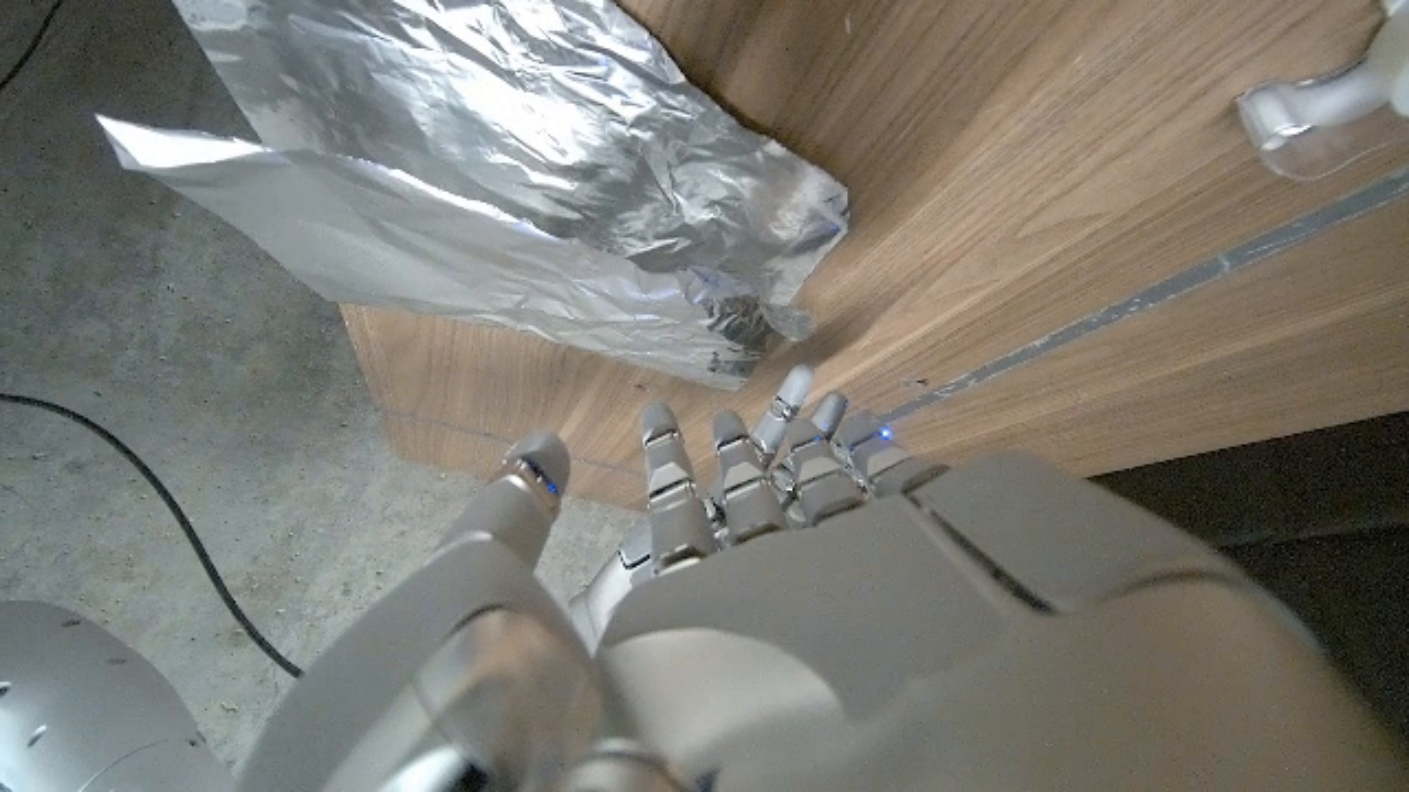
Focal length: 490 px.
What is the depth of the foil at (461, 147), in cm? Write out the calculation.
Real size ~ 31.0 cm
Edges: (233, 96), (841, 234)
Size in pixels = sqrt((841 - 233)**2 + (234 - 96)**2) = 623 px
Depth = focal length * real size / size in pixels = 490 * 31.0 / 623 = 24.4 cm
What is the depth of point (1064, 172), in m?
0.229
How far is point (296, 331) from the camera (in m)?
0.883
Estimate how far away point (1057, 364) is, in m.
0.357
